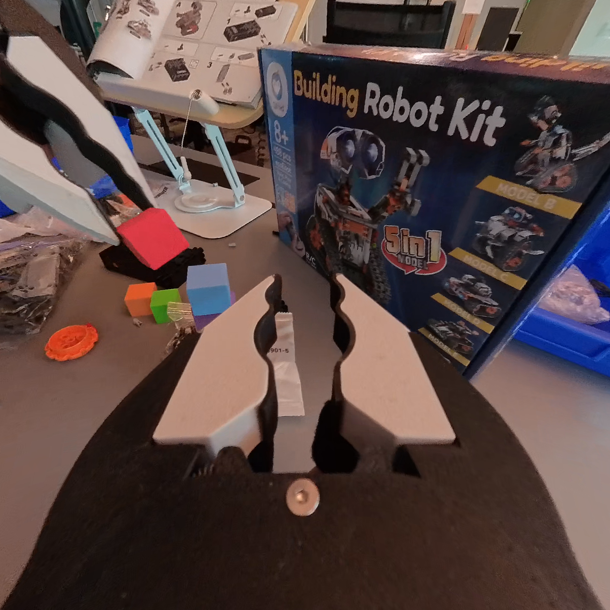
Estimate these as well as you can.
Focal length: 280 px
1. 10cm — is the point at column 586, row 454 closer than that to the camera? True or false?
False
2. Does the point at column 409, row 119 lie farther from the camera than the point at column 301, row 315? True or false?
False
3. Check whether the distance from the camera to the point at column 533, row 348 is below 74cm. True or false?
True
